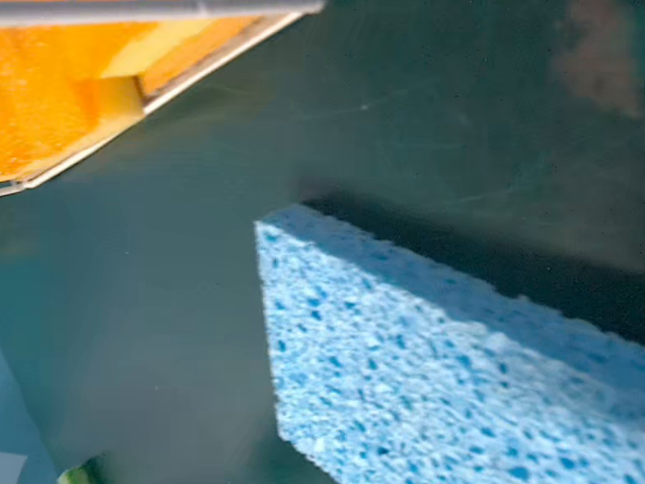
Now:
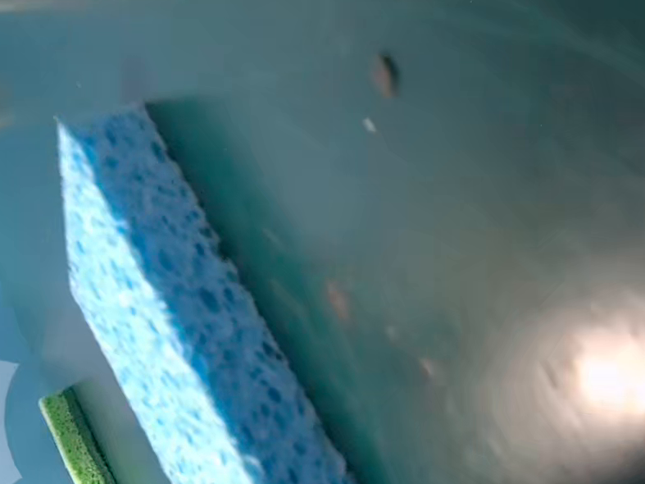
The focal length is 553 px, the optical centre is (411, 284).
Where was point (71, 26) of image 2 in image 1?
[149, 211]
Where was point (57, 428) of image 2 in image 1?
out of view
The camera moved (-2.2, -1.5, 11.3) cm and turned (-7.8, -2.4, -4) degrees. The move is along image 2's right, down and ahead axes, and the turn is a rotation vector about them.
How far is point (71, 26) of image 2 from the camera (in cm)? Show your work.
Match in image 1: (149, 211)
Lens distortion: small, but non-square pixels can throw off triangulation
Estimated depth ≈ 13.2 cm
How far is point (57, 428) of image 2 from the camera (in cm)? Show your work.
Match in image 1: out of view, so can't triangulate
Estimated depth ≈ 43.2 cm
